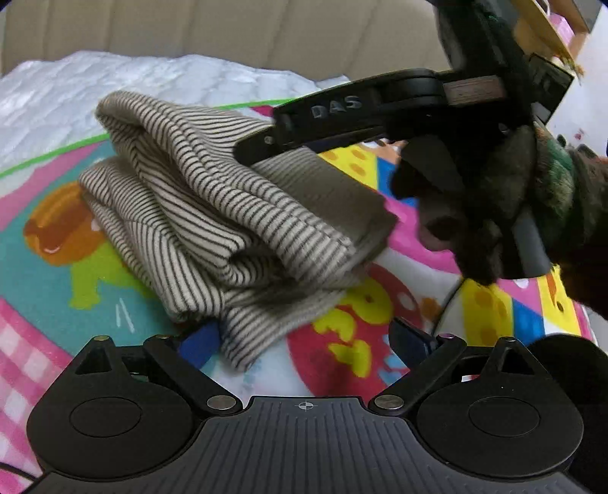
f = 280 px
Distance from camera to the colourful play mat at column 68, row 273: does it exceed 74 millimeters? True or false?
True.
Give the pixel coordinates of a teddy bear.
No teddy bear in view.
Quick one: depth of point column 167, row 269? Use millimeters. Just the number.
122
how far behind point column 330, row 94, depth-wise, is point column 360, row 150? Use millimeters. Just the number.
268
